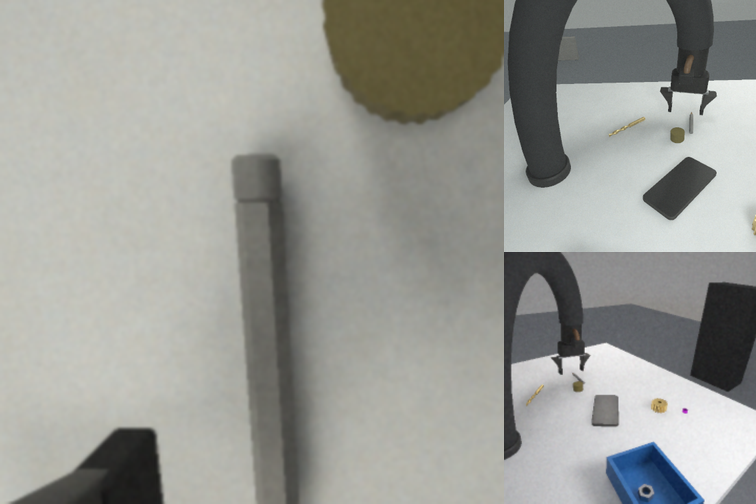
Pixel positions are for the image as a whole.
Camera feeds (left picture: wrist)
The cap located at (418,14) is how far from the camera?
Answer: Approximately 4.2 in.
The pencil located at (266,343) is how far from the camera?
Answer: Approximately 5.2 in.
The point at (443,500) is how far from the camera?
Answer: Approximately 5.5 in.
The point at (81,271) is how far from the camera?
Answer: Approximately 5.8 in.
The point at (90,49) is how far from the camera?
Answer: Approximately 5.5 in.
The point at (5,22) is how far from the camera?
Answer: Approximately 5.6 in.
